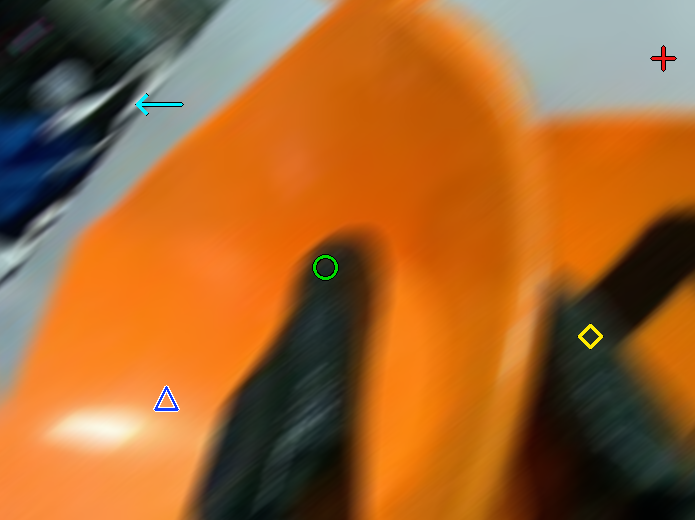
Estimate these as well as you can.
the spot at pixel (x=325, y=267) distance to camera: 3.3 inches
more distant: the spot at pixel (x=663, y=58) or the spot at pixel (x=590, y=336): The spot at pixel (x=663, y=58)
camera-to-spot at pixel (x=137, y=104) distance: 26.1 inches
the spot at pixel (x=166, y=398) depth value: 8.4 inches
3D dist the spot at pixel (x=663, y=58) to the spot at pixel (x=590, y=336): 4.5 inches
